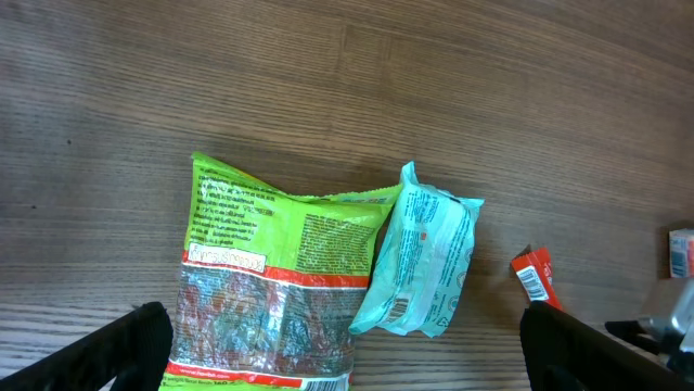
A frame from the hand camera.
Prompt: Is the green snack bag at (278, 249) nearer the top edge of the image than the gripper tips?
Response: yes

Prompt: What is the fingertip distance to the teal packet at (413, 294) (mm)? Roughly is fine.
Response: 163 millimeters

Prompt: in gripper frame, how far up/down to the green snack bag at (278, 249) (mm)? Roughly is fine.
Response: 59 millimeters down

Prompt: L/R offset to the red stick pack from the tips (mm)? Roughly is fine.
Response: 166 millimeters to the right

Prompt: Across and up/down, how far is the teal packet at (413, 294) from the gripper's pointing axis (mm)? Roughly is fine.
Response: 46 millimeters to the right, 99 millimeters down

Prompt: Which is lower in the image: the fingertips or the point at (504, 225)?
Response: the fingertips

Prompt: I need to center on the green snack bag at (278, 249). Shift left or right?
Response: left

